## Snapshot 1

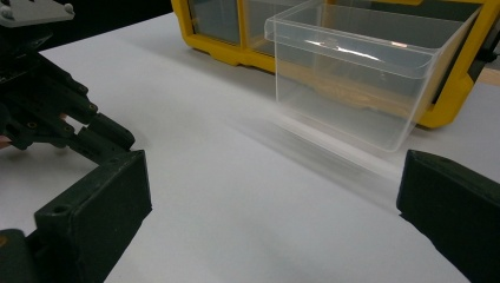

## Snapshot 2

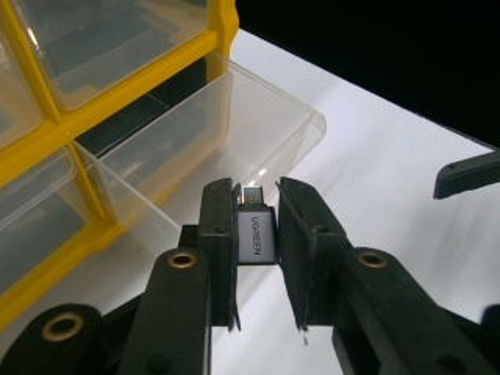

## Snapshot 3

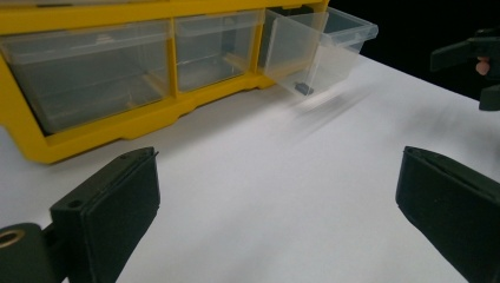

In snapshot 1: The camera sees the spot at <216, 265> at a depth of 16 centimetres.
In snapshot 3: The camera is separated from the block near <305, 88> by 31 centimetres.
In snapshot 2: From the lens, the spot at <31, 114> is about 15 centimetres away.
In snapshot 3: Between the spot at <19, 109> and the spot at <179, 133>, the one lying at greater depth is the spot at <179, 133>.
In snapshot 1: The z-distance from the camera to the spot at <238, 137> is 25 centimetres.
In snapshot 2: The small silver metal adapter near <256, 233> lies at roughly 9 centimetres from the camera.
